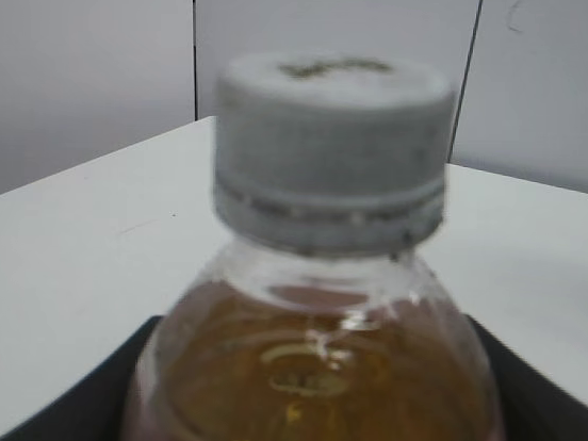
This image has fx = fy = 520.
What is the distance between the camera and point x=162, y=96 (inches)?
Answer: 28.2 inches.
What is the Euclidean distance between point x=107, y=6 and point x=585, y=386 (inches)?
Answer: 23.6 inches.
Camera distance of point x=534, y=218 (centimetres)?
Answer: 49.3 centimetres.
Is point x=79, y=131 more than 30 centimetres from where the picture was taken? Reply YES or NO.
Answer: YES.
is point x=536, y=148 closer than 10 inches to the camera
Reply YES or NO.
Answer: NO.
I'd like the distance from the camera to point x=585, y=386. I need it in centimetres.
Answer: 30.6 centimetres.
